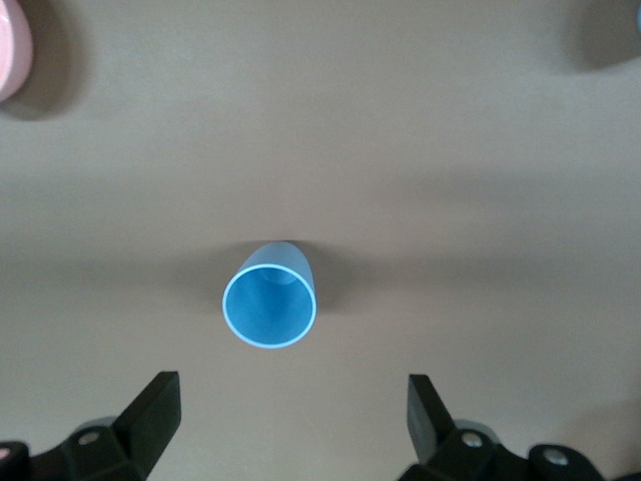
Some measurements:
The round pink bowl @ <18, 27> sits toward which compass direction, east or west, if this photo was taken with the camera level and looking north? West
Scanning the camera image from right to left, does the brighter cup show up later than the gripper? Yes
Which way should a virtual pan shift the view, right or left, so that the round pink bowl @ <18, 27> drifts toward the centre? Left
